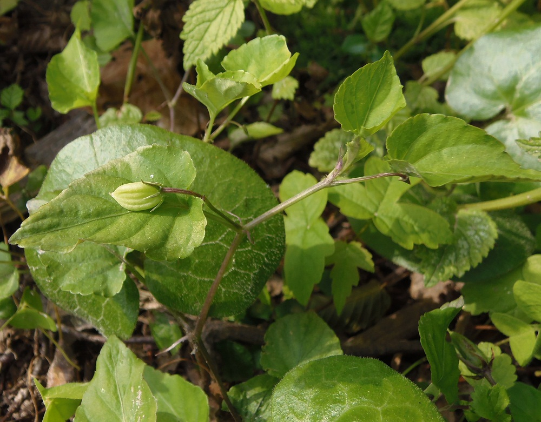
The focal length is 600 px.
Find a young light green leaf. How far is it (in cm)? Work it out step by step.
Position in the image: (118, 221)
Endpoints: (11, 237), (201, 200)
Apparent size = √((201 − 11)² + (237 − 200)²) = 194 px
Physical size ≈ 3.4 cm
Depth = focal length × physical size ÷ apparent size = 600 × 3.4 ÷ 194 = 10.5 cm
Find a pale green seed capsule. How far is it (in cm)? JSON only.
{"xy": [138, 196], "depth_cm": 10.3}
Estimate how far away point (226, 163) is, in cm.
13.9
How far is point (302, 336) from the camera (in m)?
0.151
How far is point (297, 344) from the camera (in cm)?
15.0
